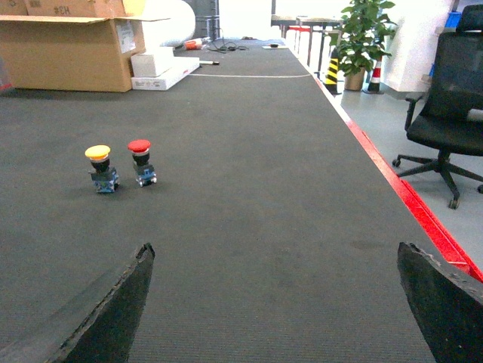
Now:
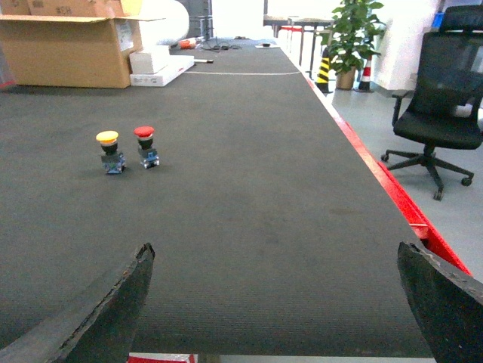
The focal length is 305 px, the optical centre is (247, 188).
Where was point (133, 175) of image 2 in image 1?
[127, 195]
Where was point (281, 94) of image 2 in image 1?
[290, 99]
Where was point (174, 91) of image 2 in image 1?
[178, 95]
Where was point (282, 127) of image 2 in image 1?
[293, 137]
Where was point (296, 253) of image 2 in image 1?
[313, 301]
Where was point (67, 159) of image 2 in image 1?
[56, 175]
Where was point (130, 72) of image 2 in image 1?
[132, 75]
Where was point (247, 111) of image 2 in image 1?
[255, 118]
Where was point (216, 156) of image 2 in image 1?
[221, 172]
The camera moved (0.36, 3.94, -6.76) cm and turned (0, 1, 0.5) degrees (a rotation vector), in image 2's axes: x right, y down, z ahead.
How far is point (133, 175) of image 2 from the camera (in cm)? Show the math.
Same point in image 1: (127, 195)
Lens distortion: small
Corrected for the turn = (127, 195) rotated by (0, -1, -0.5) degrees = (121, 196)
Parallax in y = 196 - 175 = 21 px
Pixels from centre = 196 - 188 = 8 px
Depth = (focal length × move down - pixels from centre × move ahead) / parallax = (305 × 3.94 - 8 × (-6.76)) / 21 = (1201.7 - (-54.08)) / 21 = 1255.78 / 21 = 59.8 cm
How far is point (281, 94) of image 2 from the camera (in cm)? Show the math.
Same point in image 1: (290, 99)
Lens distortion: small
Corrected for the turn = (290, 99) rotated by (0, -1, -0.5) degrees = (284, 99)
Parallax in y = 99 - 94 = 5 px, too small to triangulate
Estimated depth ≈ 115.3 cm
